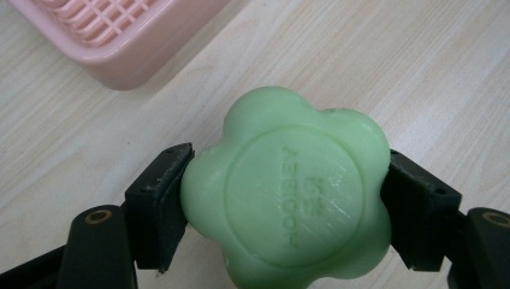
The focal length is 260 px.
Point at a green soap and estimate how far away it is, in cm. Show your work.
Location: (280, 188)
Endpoints: (182, 189), (380, 186)
Span in pixels = √((380 - 182)² + (189 - 186)²) = 198 px
Real span ≈ 5.6 cm
Distance = focal length × real span / span in pixels = 260 × 5.6 / 198 = 7.4 cm
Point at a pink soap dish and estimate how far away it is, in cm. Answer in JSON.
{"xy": [120, 36], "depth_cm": 12.3}
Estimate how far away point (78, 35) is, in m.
0.136
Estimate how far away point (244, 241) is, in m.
0.071
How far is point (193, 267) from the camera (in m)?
0.142
